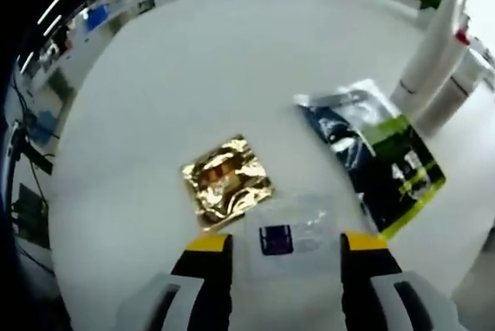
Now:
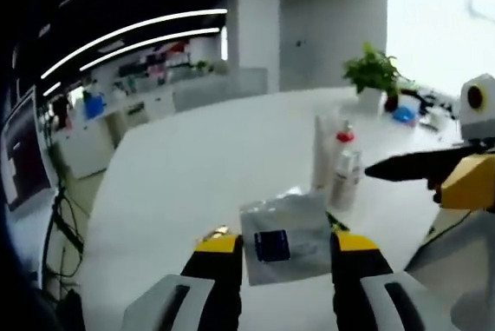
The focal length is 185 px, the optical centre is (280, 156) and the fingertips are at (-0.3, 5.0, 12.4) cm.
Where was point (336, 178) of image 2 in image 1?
[451, 86]
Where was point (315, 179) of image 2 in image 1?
[407, 80]
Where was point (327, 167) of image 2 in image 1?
[432, 69]
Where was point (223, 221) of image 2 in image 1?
[239, 132]
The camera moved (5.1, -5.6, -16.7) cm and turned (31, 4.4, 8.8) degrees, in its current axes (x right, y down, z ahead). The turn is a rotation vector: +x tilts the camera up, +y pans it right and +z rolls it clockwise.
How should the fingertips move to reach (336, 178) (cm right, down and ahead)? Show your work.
Match in image 1: (451, 86)
Lens distortion: too large to triangulate
Estimated depth ≈ 31.8 cm
Right of the camera ≈ 10.1 cm
Down from the camera ≈ 3.9 cm
Offset = (right, down, depth) − fingertips = (10.1, 3.9, 31.8) − (-0.3, 5.0, 12.4) = (10.4, -1.1, 19.4) cm
Would closing now pinch that exact spot? no
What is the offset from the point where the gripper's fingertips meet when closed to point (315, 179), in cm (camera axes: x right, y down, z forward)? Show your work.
Match in image 1: (407, 80)
Lens distortion: too large to triangulate
Estimated depth ≈ 35.4 cm
Right of the camera = (x − centre x) × depth ÷ focal length = (315 − 280) × 35.4 ÷ 185 = 6.7 cm
Down from the camera = (y − centre y) × depth ÷ focal length = (179 − 156) × 35.4 ÷ 185 = 4.4 cm
Offset = (right, down, depth) − fingertips = (6.7, 4.4, 35.4) − (-0.3, 5.0, 12.4) = (7.0, -0.6, 23.0) cm
Would closing now pinch that exact spot? no
